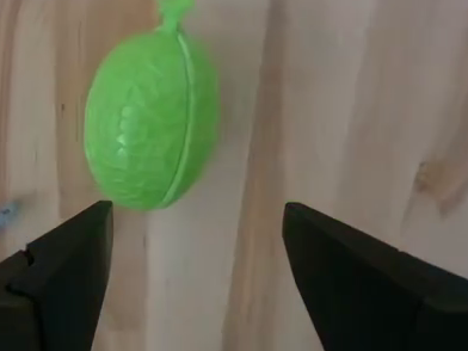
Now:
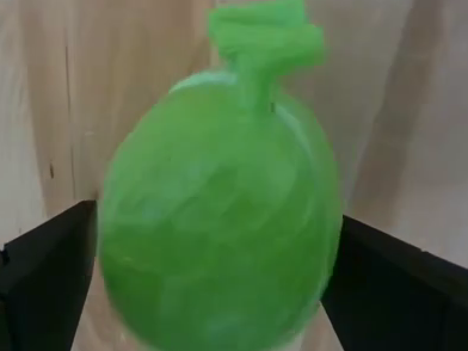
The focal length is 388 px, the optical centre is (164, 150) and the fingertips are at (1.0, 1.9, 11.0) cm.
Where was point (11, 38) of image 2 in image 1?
[48, 17]
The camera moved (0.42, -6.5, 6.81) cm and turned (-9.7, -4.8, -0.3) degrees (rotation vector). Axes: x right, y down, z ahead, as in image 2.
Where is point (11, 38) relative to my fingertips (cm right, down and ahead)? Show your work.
Match in image 1: (48, 17)
Lens distortion: small
Without the rotation = (48, 17) rotated by (9.7, 4.8, 0.3) degrees = (76, -58)
Disparity in y = -58 - 38 = -96 px
Pixels from centre = -58 - 150 = -208 px
Depth = (focal length * move down - pixels from centre * move ahead) / disparity = (388 * (-6.5) - (-208) * 6.81) / (-96) = (-2522 - (-1416.48)) / (-96) = -1105.52 / (-96) = 11.5 cm
Right of the camera = (x - centre x) * depth / focal length = (11 - 164) * 11.5 / 388 = -4.5 cm
Down from the camera = (y - centre y) * depth / focal length = (38 - 150) * 11.5 / 388 = -3.3 cm
From the fingertips = (right, down, depth) - fingertips = (-4.5, -3.3, 11.5) - (1.0, 1.9, 11.0) = (-5.5, -5.2, 0.5) cm
If I closed now, would that point be between the fingertips? no
